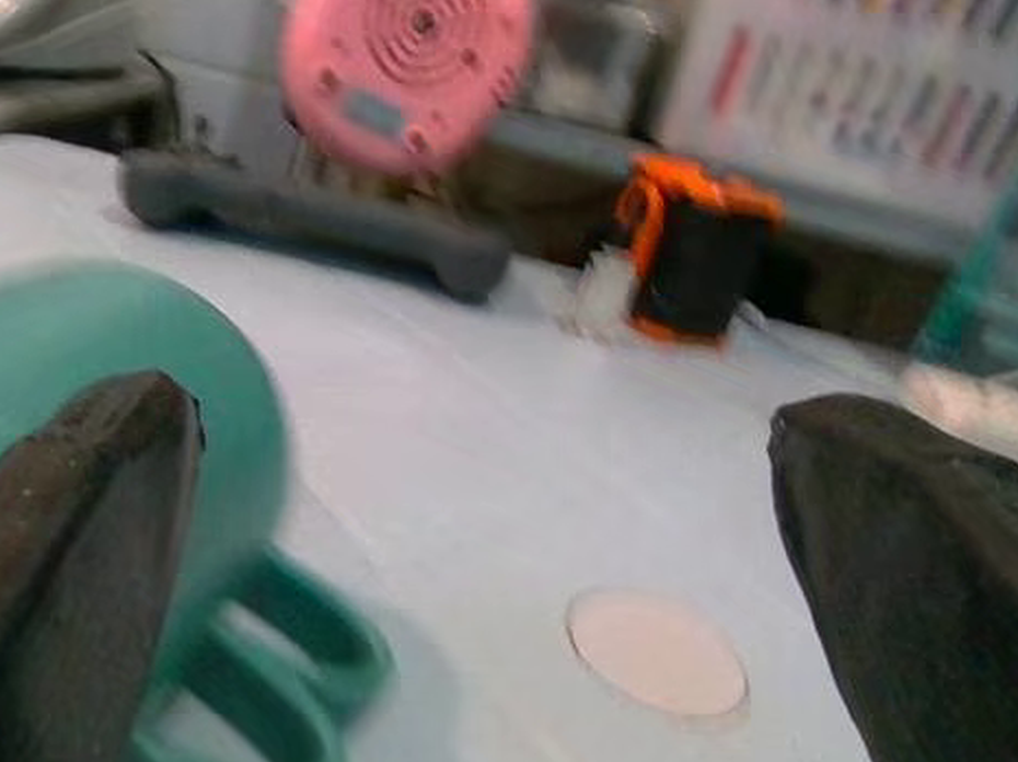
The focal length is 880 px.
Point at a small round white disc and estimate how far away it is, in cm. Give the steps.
Location: (660, 653)
Edge pixels: (568, 615), (747, 687)
Apparent size = √((747 - 568)² + (687 - 615)²) = 193 px
Real size ≈ 4.9 cm
Distance from the camera = focal length × real size / apparent size = 880 × 4.9 / 193 = 22.3 cm
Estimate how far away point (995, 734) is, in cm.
6.3
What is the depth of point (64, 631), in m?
0.065
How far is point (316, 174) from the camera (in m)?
0.567
